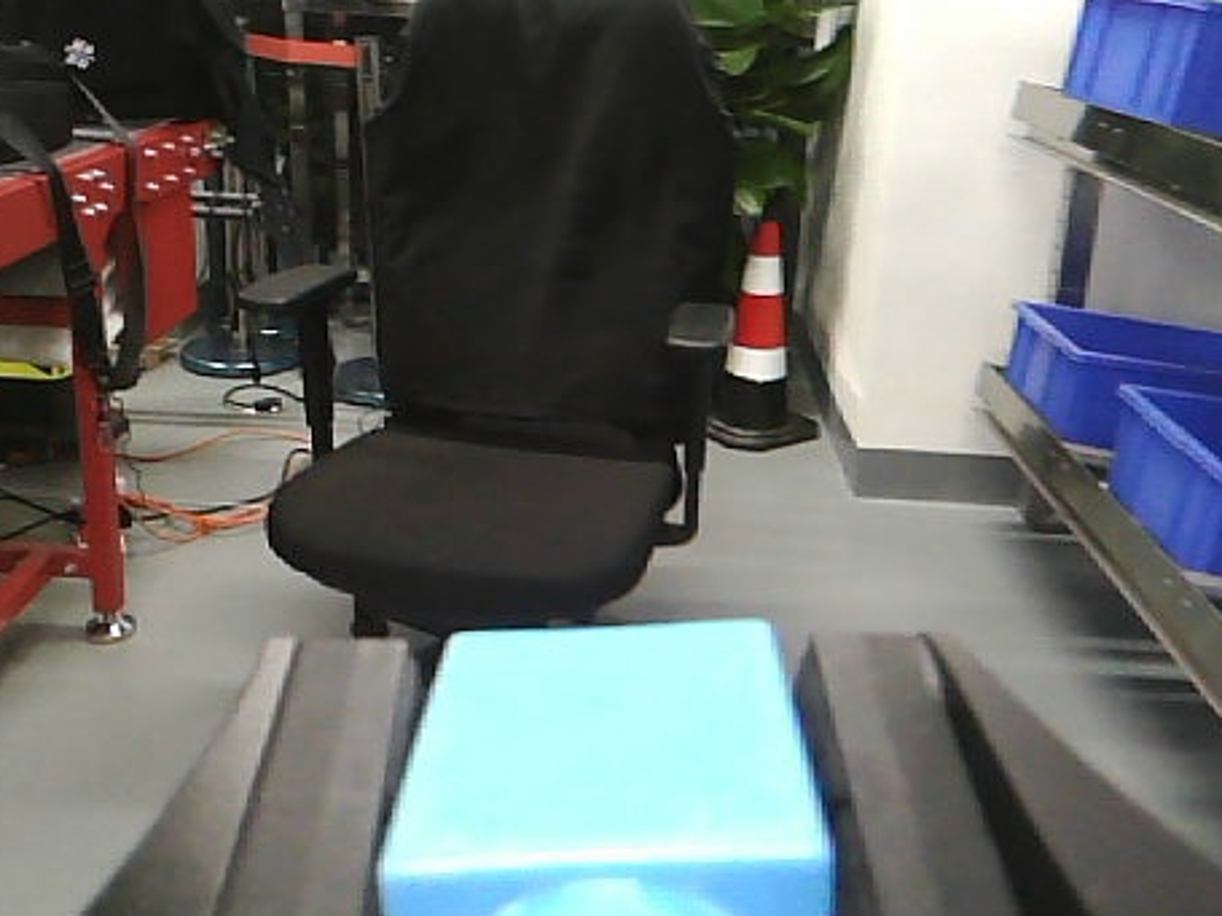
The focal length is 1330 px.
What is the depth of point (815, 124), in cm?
304.5
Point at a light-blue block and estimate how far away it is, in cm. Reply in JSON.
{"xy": [611, 823], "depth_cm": 8.4}
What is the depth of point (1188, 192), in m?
1.73
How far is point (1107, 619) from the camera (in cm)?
230.2
